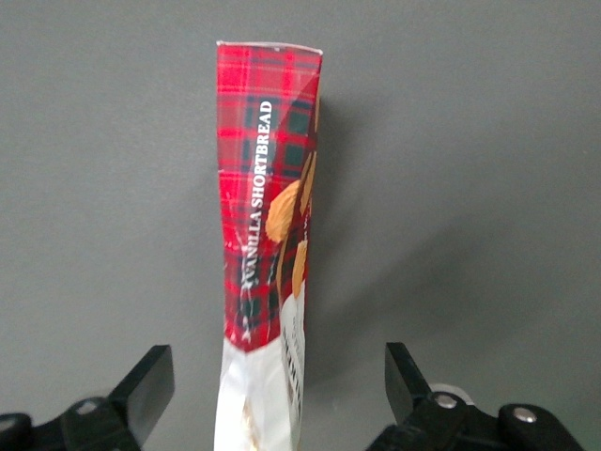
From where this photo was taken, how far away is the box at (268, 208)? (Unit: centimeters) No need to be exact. 14 cm
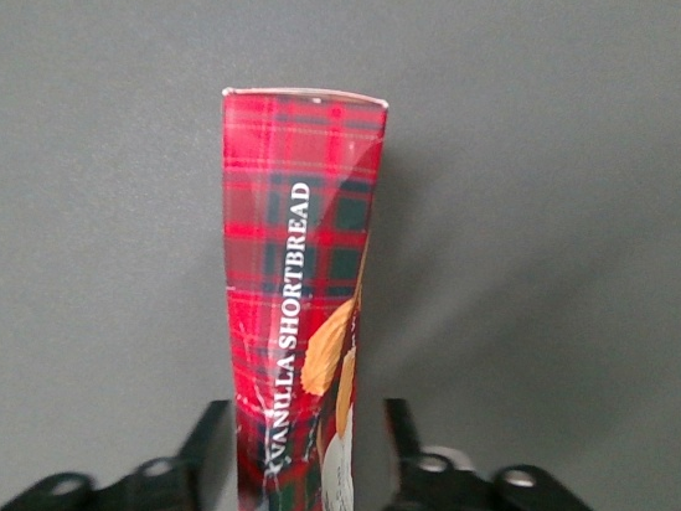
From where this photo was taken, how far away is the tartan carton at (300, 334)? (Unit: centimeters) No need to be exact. 12 cm
